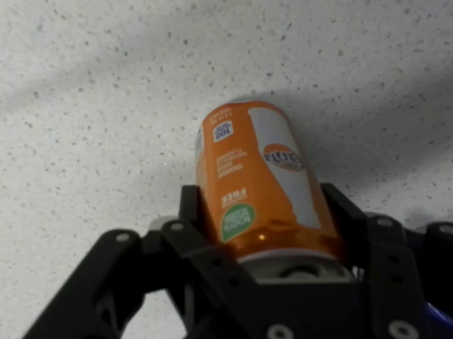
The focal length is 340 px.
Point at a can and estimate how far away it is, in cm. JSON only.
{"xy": [252, 169], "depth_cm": 14.0}
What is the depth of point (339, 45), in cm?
18.4
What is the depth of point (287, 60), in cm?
18.8
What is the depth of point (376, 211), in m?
0.248
